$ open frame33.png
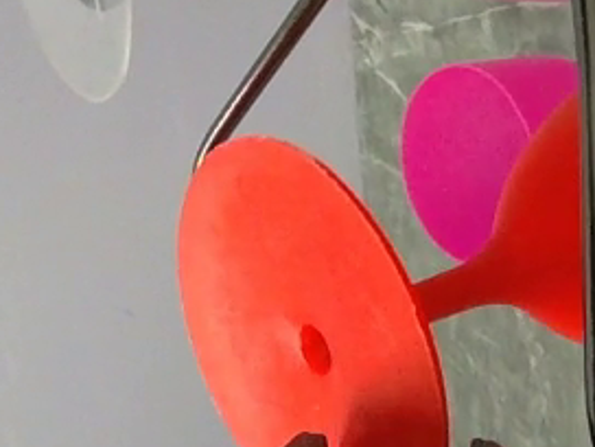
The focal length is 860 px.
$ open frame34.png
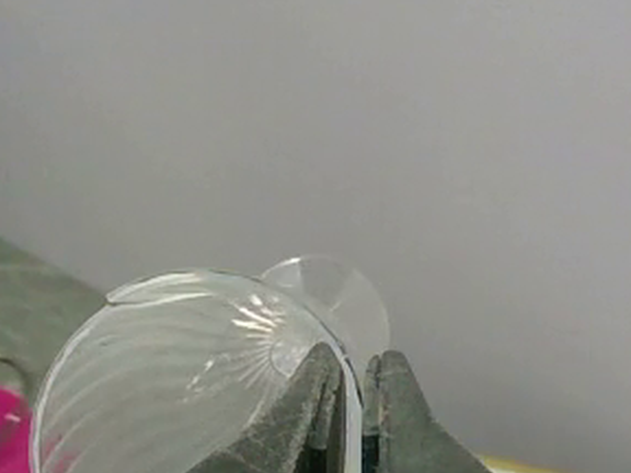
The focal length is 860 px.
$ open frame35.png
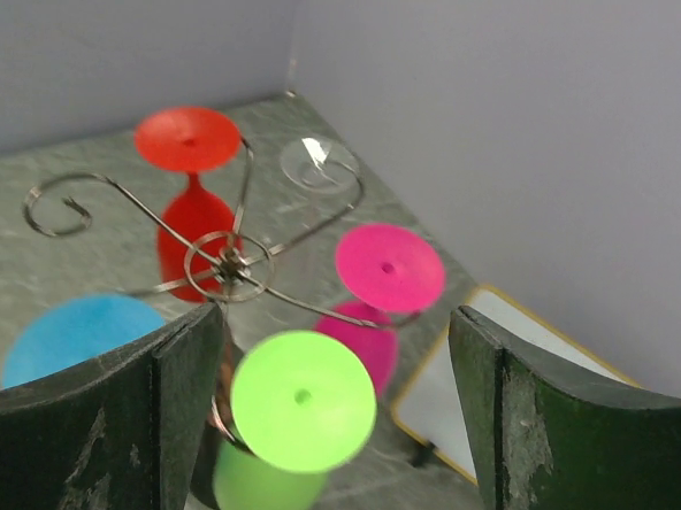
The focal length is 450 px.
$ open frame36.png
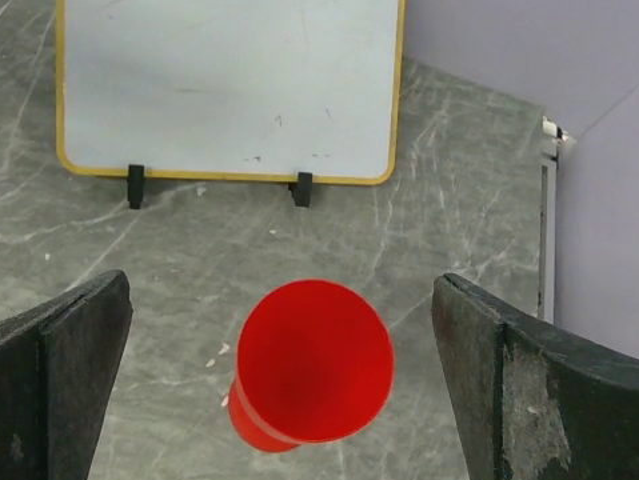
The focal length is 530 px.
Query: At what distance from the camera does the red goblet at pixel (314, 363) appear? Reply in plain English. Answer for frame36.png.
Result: Roughly 11.1in from the viewpoint.
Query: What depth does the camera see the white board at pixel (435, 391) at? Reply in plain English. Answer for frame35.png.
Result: It's 22.0in away.
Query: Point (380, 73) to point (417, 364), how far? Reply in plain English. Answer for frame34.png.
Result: Roughly 10.6in.
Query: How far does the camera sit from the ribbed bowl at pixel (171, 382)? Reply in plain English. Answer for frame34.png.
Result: Its depth is about 6.5in.
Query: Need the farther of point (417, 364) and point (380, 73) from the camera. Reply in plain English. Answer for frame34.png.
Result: Point (417, 364) is further.
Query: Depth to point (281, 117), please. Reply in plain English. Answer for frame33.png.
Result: That's 25.5in.
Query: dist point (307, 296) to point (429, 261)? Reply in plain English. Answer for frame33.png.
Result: Best guess: 20.3in.
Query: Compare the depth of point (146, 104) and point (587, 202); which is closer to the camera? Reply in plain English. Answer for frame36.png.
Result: Point (146, 104), it seems.
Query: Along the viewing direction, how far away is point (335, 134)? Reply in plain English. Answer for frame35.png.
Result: The depth is 36.6in.
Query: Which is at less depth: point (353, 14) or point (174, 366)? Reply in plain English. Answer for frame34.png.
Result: That's point (174, 366).
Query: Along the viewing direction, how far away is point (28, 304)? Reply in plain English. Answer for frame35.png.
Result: The camera is 22.9in from point (28, 304).
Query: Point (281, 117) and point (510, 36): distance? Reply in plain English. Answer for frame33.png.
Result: It's about 7.3in.
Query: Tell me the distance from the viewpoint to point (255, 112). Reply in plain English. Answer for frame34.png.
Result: Roughly 28.3in.
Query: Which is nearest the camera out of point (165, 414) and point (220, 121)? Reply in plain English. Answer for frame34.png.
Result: Point (165, 414) is the nearer one.
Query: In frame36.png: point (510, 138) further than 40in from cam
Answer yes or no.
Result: No.
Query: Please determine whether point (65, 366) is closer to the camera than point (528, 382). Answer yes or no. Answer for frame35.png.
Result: No.
